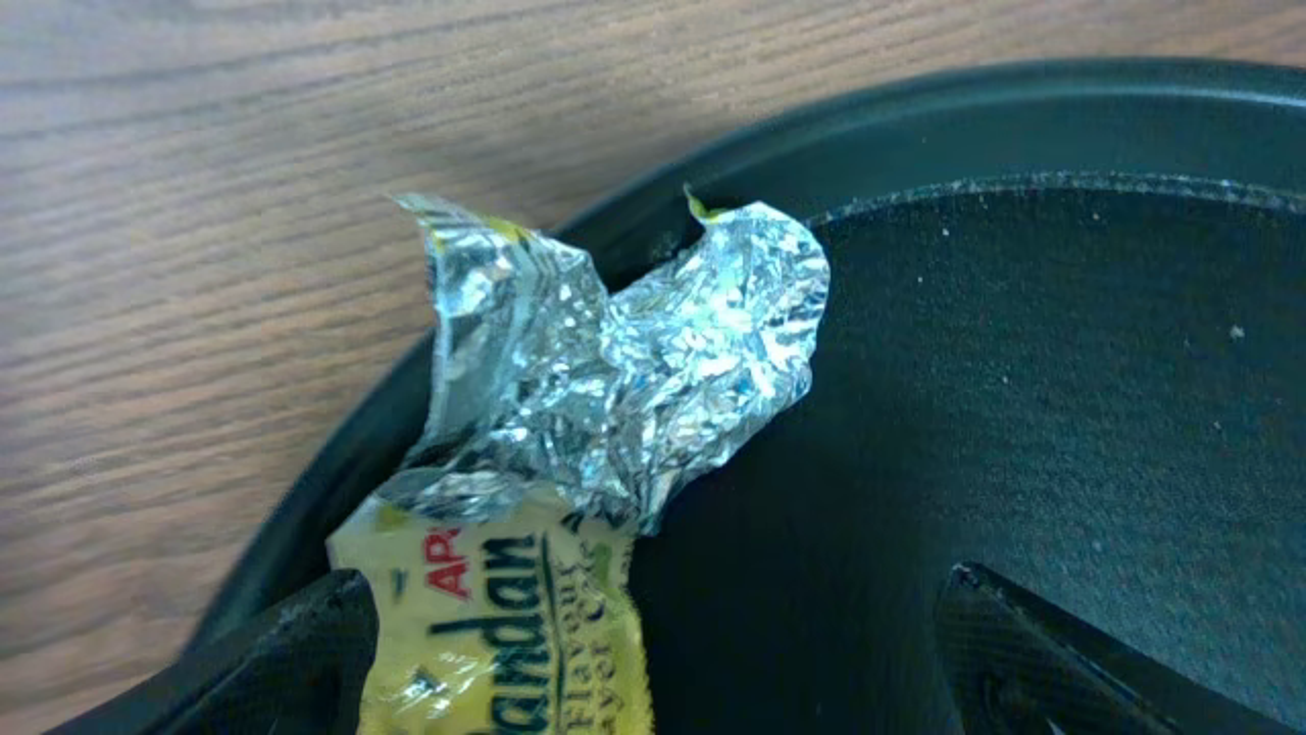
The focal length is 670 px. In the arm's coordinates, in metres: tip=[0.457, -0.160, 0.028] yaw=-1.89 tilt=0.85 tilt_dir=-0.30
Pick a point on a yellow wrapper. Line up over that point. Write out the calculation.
Yellow wrapper: at (511, 646)
Going straight down, the gripper lands at: (655, 613)
Offset right in the picture ≈ -0.020 m
Offset up in the picture ≈ -0.006 m
Picture right, in the arm's axes = (cos(yaw), sin(yaw)) = (cos(-1.89), sin(-1.89)) = (-0.314, -0.949)
Picture up, in the arm's axes = (-sin(yaw), cos(yaw)) = (0.949, -0.314)
Move = offset right × picture right + offset up × picture up = -0.020 × (-0.314, -0.949) + (-0.006) × (0.949, -0.314) = (0.001, 0.021) m
Target = tip + move = (0.457, -0.160) + (0.001, 0.021) = (0.458, -0.139) m
Distance to move = √(0.001² + 0.021²) = 0.021 m
Lined up to begin with (within 0.02 m)? 0.021 ≥ 0.02, so no
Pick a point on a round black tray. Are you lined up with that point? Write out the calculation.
Round black tray: at (1045, 427)
Going straight down, the gripper lands at: (655, 613)
Offset right in the picture ≈ 0.079 m
Offset up in the picture ≈ 0.036 m
Picture right, in the arm's axes = (cos(yaw), sin(yaw)) = (cos(-1.89), sin(-1.89)) = (-0.314, -0.949)
Picture up, in the arm's axes = (-sin(yaw), cos(yaw)) = (0.949, -0.314)
Move = offset right × picture right + offset up × picture up = 0.079 × (-0.314, -0.949) + 0.036 × (0.949, -0.314) = (0.009, -0.086) m
Target = tip + move = (0.457, -0.160) + (0.009, -0.086) = (0.466, -0.246) m
Distance to move = √(0.009² + (-0.086)²) = 0.086 m
Lined up (within 0.02 m)? 0.086 ≥ 0.02, so no
